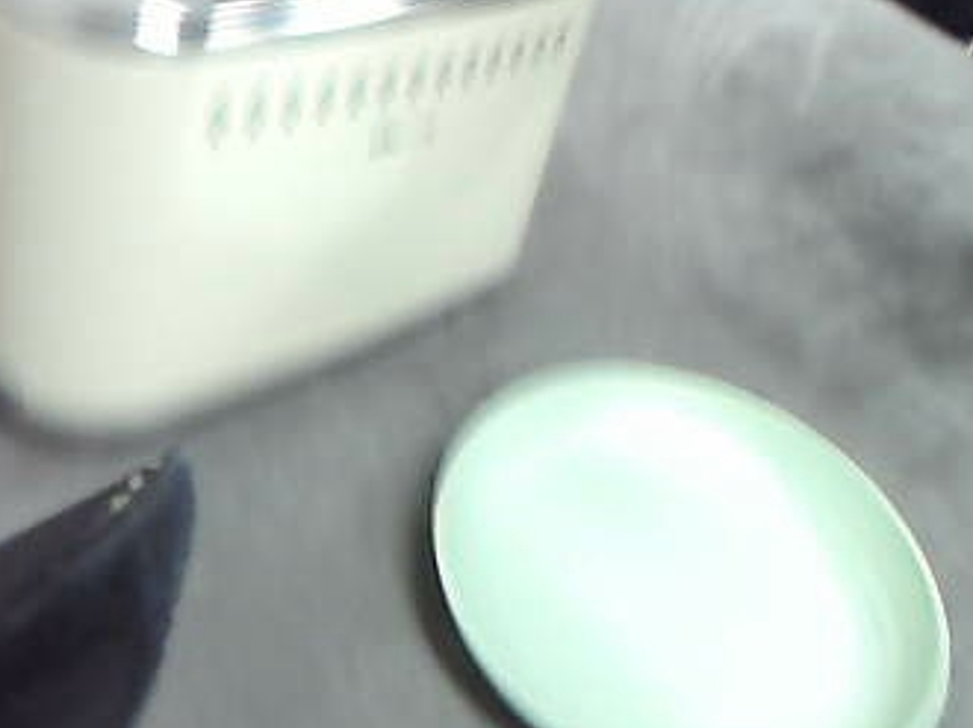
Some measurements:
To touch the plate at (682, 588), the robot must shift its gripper 1.2 centimeters to the right, 23.4 centimeters down and 30.9 centimeters forward.
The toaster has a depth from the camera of 42.6 centimeters.
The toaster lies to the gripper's left.
